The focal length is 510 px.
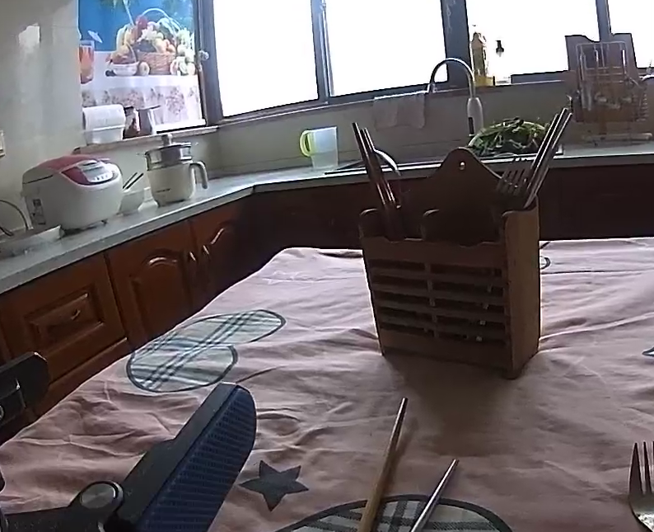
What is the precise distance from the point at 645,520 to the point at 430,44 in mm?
2256

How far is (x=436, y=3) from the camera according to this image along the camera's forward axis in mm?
2061

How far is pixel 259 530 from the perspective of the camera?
282 millimetres

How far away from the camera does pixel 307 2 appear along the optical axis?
2.313 m

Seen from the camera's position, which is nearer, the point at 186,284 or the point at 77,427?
the point at 77,427

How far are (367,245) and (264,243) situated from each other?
1.446m

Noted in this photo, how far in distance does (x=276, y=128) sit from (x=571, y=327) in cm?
210.4

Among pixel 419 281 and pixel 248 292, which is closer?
pixel 419 281

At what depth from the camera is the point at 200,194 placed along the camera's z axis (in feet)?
5.751

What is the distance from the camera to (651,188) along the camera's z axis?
4.069ft

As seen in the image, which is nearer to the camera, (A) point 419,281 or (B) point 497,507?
(B) point 497,507

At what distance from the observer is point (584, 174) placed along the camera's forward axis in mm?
1328

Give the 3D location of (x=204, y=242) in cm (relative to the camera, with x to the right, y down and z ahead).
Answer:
(-39.8, -7.2, 160.5)

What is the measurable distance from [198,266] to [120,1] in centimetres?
138.1

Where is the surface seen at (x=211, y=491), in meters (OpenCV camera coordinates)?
(-0.026, 0.045, 0.096)

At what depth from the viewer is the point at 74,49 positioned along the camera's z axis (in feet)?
5.483

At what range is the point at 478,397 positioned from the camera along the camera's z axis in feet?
1.229

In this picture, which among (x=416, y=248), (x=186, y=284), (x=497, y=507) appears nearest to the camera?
(x=497, y=507)

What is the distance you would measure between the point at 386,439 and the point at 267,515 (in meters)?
0.106

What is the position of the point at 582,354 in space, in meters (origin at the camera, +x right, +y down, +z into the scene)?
(0.220, 0.081, 0.399)

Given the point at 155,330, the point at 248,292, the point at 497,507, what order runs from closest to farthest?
the point at 497,507 → the point at 248,292 → the point at 155,330

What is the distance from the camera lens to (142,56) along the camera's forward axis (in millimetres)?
2176

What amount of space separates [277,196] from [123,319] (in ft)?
2.419
